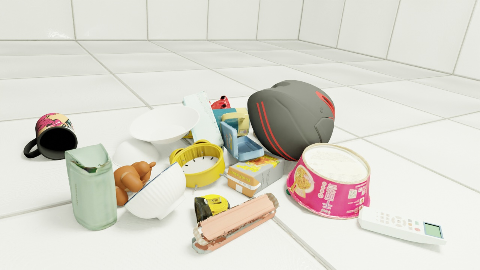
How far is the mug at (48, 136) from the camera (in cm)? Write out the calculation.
Edge pixels: (24, 147), (76, 147)
Real span ≈ 12.3 cm
Apparent span = 76 − 24 = 52 px
Focal length ≈ 340 px
Distance = focal length × real span ÷ apparent span = 340 × 12.3 ÷ 52 = 80.4 cm
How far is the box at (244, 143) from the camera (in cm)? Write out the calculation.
Edge pixels: (219, 122), (264, 154)
Real span ≈ 13.1 cm
Apparent span = √((264 − 219)² + (154 − 122)²) = 55 px
Distance = focal length × real span ÷ apparent span = 340 × 13.1 ÷ 55 = 81.0 cm
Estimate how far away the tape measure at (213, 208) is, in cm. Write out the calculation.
Edge pixels: (195, 215), (228, 200)
Real span ≈ 6.4 cm
Apparent span = √((228 − 195)² + (215 − 200)²) = 36 px
Distance = focal length × real span ÷ apparent span = 340 × 6.4 ÷ 36 = 60.4 cm
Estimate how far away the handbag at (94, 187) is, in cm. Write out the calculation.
Edge pixels: (86, 146), (99, 230)
Real span ≈ 14.5 cm
Apparent span = √((99 − 86)² + (230 − 146)²) = 85 px
Distance = focal length × real span ÷ apparent span = 340 × 14.5 ÷ 85 = 58.0 cm
